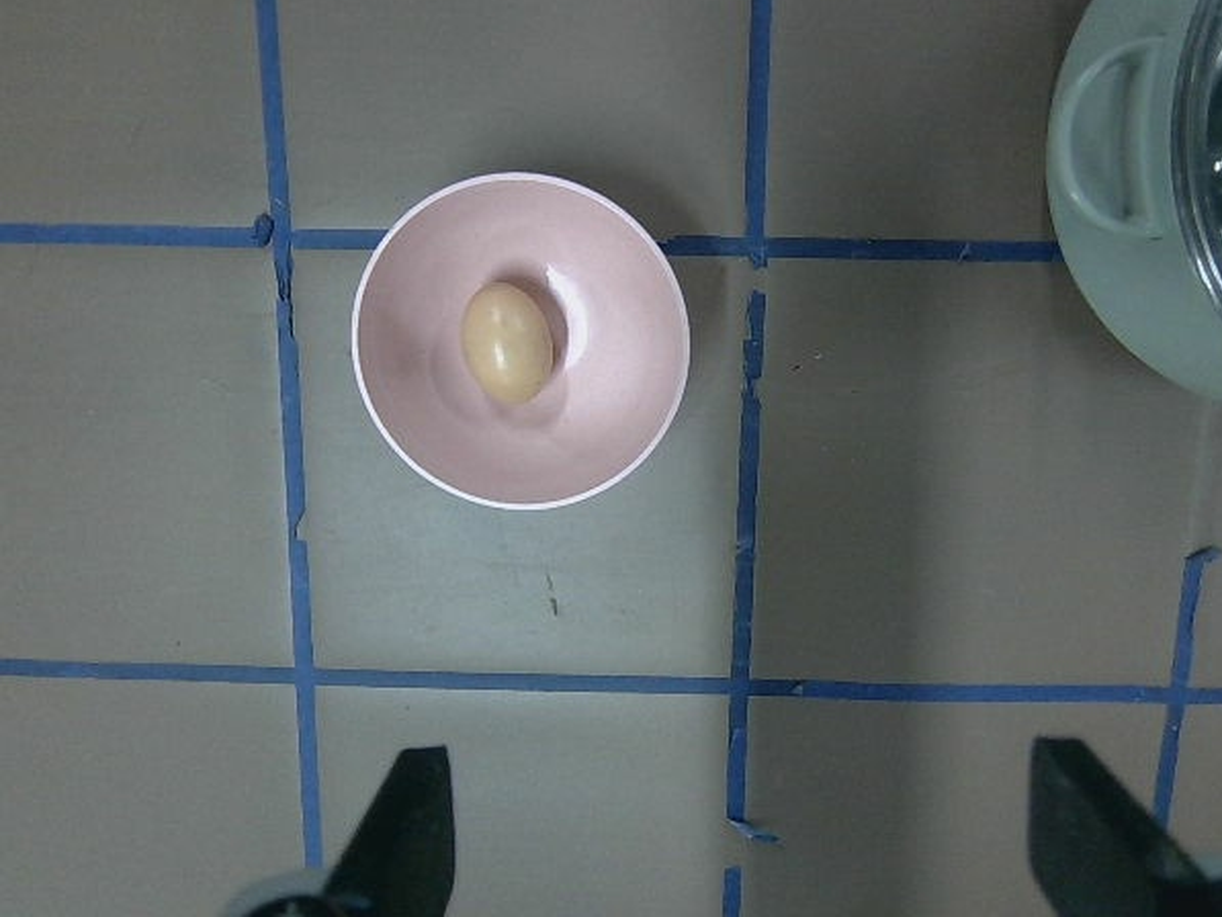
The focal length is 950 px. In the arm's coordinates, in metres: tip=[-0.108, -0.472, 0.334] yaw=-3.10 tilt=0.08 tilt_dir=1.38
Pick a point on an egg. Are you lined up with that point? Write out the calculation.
Egg: pixel (506, 340)
Where the gripper would land: (696, 421)
Offset right in the image ≈ -0.089 m
Offset up in the image ≈ 0.046 m
Image right, in the arm's axes = (cos(yaw), sin(yaw)) = (cos(-3.10), sin(-3.10)) = (-0.999, -0.042)
Image up, in the arm's axes = (-sin(yaw), cos(yaw)) = (0.042, -0.999)
Move = offset right · image right + offset up · image up = -0.089 · (-0.999, -0.042) + 0.046 · (0.042, -0.999) = (0.091, -0.042) m
Goal = tip + move = (-0.108, -0.472) + (0.091, -0.042) = (-0.017, -0.514) m
Length of the move = √(0.091² + (-0.042)²) = 0.100 m
Lined up (within 0.02 m)? 0.100 ≥ 0.02, so no
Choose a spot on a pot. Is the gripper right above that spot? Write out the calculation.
Pot: pixel (1137, 242)
Where the gripper would land: (696, 421)
Offset right in the image ≈ 0.170 m
Offset up in the image ≈ 0.089 m
Image right, in the arm's axes = (cos(yaw), sin(yaw)) = (cos(-3.10), sin(-3.10)) = (-0.999, -0.042)
Image up, in the arm's axes = (-sin(yaw), cos(yaw)) = (0.042, -0.999)
Move = offset right · image right + offset up · image up = 0.170 · (-0.999, -0.042) + 0.089 · (0.042, -0.999) = (-0.166, -0.096) m
Goal = tip + move = (-0.108, -0.472) + (-0.166, -0.096) = (-0.274, -0.568) m
Length of the move = √((-0.166)² + (-0.096)²) = 0.192 m
Lined up (within 0.02 m)? 0.192 ≥ 0.02, so no
